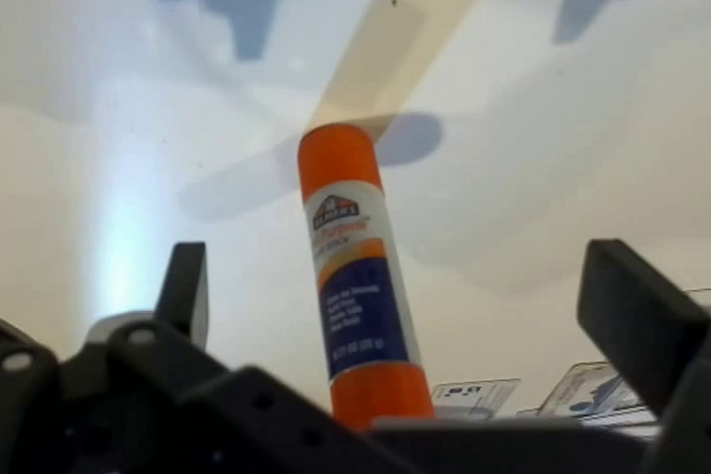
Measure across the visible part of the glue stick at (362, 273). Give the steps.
Real size ~ 2.5 cm
Opposite edges: (316, 281), (399, 267)
Size in the image = sqrt((399 - 316)**2 + (281 - 267)**2) = 84 px
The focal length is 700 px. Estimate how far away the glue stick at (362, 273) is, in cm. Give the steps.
Distance = focal length * real size / size in the image = 700 * 2.5 / 84 = 20.8 cm
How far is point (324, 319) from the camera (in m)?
0.200
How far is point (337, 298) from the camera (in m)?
0.197
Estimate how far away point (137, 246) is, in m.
0.281
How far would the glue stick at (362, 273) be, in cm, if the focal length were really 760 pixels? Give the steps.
Distance = focal length * real size / size in the image = 760 * 2.5 / 84 = 22.6 cm
